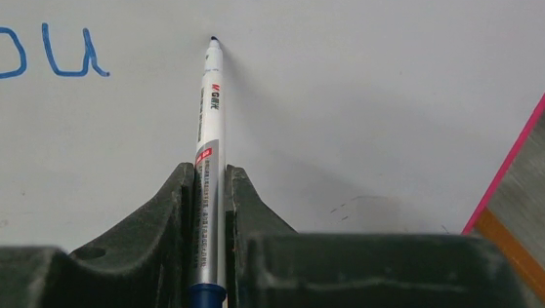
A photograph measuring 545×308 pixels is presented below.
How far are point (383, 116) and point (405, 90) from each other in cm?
2.2

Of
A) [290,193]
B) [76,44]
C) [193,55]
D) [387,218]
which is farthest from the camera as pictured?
[387,218]

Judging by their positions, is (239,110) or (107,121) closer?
(107,121)

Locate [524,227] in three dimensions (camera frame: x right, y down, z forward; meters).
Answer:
(0.237, 0.069, 0.431)

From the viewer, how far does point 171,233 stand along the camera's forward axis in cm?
9.1

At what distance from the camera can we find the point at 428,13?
22.5 centimetres

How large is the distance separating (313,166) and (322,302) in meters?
0.257

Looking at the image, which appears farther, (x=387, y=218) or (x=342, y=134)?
(x=387, y=218)

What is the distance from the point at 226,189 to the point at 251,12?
109 mm

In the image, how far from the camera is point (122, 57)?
19.9cm

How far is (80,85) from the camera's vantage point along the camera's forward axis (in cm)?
20.2

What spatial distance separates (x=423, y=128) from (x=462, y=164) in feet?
0.168

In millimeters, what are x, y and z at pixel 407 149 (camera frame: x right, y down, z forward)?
(90, -4, 297)

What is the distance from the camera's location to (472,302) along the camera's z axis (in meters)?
0.034

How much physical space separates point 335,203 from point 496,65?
137 mm

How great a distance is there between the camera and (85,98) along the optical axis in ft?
0.685

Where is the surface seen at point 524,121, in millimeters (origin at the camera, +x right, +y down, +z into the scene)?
(163, -22, 291)

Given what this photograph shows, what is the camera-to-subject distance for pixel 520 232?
429 millimetres

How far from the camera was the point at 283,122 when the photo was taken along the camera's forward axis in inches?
10.16

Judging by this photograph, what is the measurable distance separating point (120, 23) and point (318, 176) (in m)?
0.167

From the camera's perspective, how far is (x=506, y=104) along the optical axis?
28.0 centimetres

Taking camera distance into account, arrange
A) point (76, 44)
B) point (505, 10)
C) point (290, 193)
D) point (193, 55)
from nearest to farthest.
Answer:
point (76, 44) < point (193, 55) < point (505, 10) < point (290, 193)

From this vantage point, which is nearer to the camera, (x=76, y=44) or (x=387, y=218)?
(x=76, y=44)
